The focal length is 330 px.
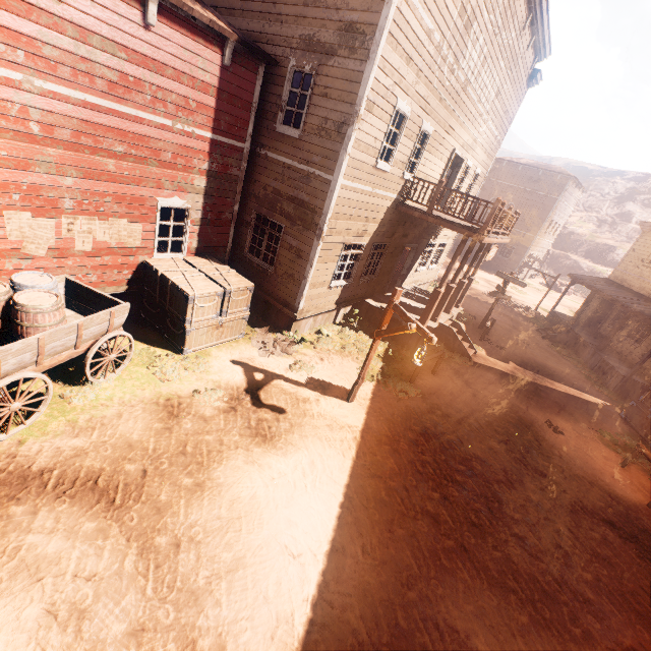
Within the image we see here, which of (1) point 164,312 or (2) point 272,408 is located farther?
(1) point 164,312

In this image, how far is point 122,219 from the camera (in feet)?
25.0

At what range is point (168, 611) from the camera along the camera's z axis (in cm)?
408

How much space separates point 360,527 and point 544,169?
131 feet

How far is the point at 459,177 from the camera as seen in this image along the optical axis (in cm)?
1528

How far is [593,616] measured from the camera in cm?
573

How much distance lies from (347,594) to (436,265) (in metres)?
18.2

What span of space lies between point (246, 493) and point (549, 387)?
13763 millimetres

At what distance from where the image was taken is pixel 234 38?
24.1 ft

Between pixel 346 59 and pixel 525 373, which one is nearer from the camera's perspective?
pixel 346 59

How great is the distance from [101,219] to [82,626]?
23.6 ft

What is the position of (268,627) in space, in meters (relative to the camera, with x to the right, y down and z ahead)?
(-0.75, 3.94, 4.25)

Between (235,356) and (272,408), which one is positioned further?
(235,356)

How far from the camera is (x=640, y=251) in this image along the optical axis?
806 inches

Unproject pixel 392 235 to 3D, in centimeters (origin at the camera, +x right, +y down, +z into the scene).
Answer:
(260, -351, 1270)

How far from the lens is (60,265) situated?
23.4ft

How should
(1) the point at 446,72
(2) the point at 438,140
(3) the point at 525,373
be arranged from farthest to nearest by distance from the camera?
(3) the point at 525,373 → (2) the point at 438,140 → (1) the point at 446,72

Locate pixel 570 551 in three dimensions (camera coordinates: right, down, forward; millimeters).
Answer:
(5102, 4721, 6789)

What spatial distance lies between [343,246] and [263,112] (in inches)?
173

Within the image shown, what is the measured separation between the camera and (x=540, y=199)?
33.8 metres

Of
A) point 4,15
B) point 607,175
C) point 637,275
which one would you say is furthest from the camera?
point 607,175

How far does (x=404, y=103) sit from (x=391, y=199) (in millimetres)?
2866

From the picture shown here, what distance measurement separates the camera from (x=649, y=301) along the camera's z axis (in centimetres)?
1739
